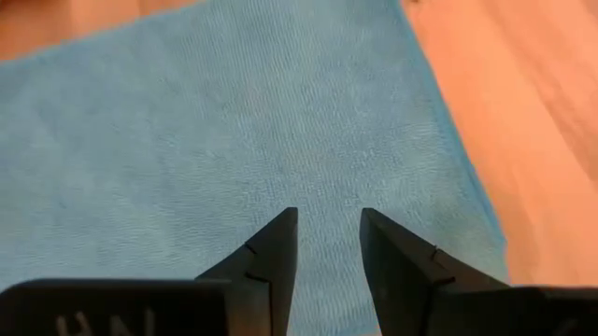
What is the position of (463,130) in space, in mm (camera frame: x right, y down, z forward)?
(84, -21, 156)

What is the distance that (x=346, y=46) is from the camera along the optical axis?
0.174m

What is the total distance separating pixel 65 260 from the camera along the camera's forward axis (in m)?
0.165

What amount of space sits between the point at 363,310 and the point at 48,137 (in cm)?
20.8

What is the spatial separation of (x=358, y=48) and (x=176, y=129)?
11.5cm

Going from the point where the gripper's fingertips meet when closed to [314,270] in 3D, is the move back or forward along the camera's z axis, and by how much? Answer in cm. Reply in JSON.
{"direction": "forward", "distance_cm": 3.9}

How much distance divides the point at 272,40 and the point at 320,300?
0.147m

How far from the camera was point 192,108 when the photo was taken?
0.176 m

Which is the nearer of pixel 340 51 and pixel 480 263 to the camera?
pixel 480 263

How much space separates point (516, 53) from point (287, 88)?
0.413 ft

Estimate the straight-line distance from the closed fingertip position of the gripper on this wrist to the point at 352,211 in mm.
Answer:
47

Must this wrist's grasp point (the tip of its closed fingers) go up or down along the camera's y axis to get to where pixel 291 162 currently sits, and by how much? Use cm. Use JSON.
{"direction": "up", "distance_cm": 2.3}

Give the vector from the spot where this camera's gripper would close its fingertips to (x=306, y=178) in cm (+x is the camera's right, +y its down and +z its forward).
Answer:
(-0.8, -1.5, 5.0)

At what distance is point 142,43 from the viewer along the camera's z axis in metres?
0.191

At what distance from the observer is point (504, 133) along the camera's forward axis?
0.503 ft

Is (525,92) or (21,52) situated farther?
(21,52)

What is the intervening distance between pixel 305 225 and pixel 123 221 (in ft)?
0.330

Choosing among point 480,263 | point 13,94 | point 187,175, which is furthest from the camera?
point 13,94

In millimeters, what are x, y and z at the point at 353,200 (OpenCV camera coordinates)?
(26, 15, 154)

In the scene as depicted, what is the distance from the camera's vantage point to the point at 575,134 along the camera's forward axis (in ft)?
0.490

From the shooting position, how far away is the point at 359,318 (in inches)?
5.58

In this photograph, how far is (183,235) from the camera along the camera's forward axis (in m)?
0.160

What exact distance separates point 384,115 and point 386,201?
0.152 ft

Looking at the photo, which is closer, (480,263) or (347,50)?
(480,263)

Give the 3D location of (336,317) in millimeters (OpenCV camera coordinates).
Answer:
(17, 70, 143)

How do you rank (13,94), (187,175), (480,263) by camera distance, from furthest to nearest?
(13,94)
(187,175)
(480,263)

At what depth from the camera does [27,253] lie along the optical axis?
169 millimetres
